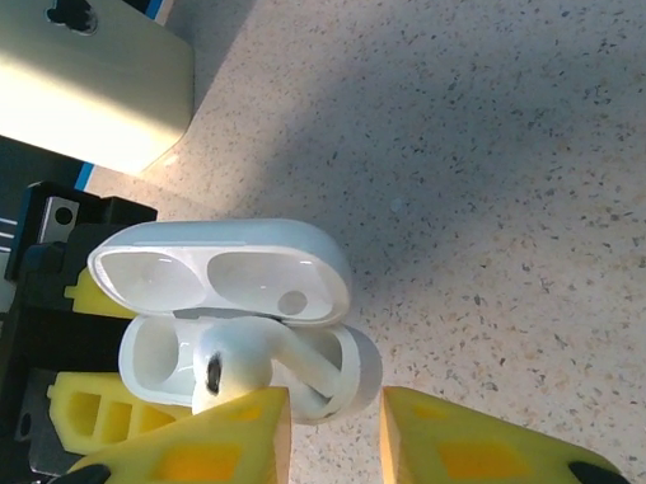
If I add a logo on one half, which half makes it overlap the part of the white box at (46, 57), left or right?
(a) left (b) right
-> (a) left
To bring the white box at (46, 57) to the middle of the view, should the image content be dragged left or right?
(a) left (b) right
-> (b) right
